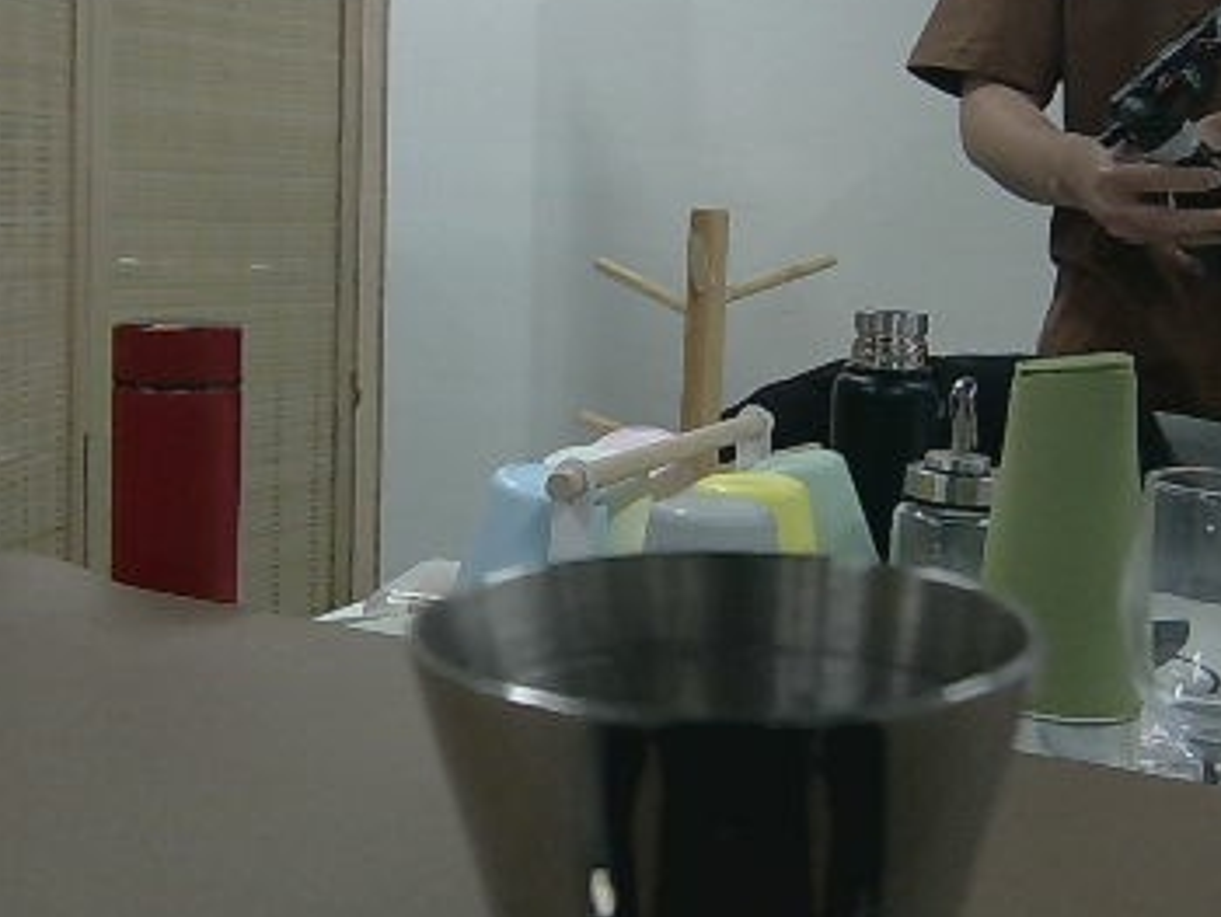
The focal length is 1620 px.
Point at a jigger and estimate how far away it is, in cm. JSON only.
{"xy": [730, 758], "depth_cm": 14.6}
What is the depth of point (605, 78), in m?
2.706
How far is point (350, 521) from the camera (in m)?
2.030
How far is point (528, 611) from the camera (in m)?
0.210
